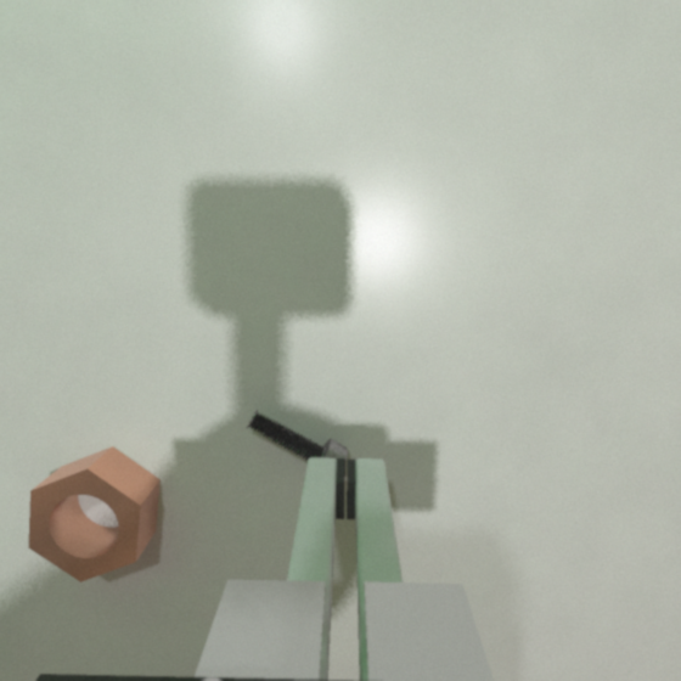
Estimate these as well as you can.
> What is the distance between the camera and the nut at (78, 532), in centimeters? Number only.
19.2
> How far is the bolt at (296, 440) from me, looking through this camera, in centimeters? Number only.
18.5
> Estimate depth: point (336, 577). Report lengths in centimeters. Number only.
20.6
